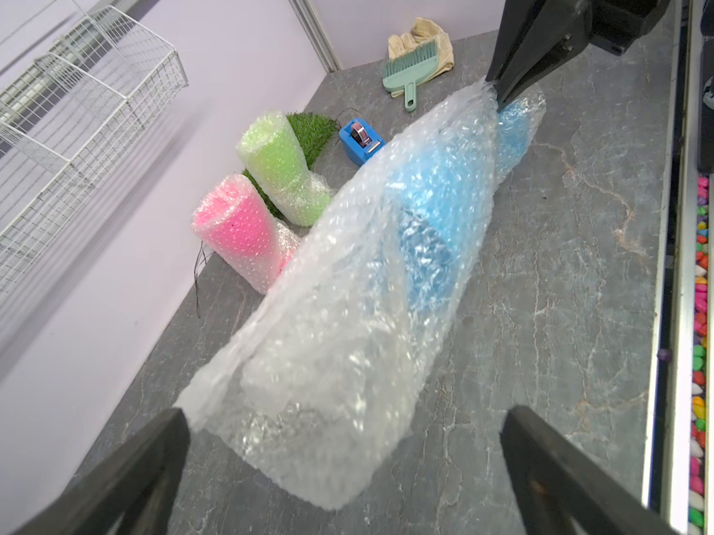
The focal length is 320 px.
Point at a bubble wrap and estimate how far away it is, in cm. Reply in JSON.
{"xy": [271, 153], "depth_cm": 48.5}
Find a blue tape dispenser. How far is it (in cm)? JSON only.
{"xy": [363, 143], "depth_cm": 58.1}
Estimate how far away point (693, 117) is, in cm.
36.3
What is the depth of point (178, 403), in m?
0.105
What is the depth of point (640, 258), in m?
0.319
